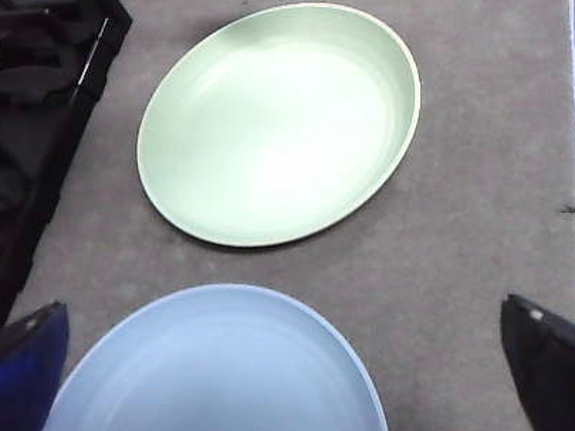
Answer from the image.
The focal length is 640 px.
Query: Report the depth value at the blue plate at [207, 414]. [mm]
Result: 365 mm
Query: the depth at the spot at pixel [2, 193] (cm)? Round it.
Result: 46 cm
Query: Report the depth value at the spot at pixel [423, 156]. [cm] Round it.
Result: 41 cm
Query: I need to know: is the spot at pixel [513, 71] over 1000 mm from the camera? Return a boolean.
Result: False
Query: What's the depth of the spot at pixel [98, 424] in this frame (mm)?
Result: 379 mm
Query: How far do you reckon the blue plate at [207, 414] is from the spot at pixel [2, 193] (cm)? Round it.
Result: 23 cm
